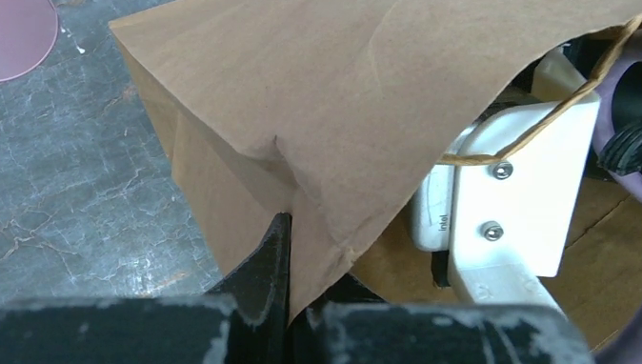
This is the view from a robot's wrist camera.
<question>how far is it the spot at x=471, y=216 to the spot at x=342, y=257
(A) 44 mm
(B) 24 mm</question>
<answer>A</answer>
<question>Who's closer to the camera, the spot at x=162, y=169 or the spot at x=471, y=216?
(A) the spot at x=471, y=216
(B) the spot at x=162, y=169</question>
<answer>A</answer>
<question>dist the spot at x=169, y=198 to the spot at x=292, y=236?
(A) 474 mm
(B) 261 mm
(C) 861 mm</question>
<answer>B</answer>
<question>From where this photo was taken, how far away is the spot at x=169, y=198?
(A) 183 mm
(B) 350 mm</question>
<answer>B</answer>
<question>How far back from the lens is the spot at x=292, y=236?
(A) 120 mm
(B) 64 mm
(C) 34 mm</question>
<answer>A</answer>
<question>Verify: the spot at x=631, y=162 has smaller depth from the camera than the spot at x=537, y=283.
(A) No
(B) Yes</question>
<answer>A</answer>
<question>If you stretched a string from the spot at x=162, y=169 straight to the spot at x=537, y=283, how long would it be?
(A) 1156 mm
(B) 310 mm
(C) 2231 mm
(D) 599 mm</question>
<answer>B</answer>
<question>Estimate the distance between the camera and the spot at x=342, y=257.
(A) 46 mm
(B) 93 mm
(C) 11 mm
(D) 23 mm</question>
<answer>B</answer>
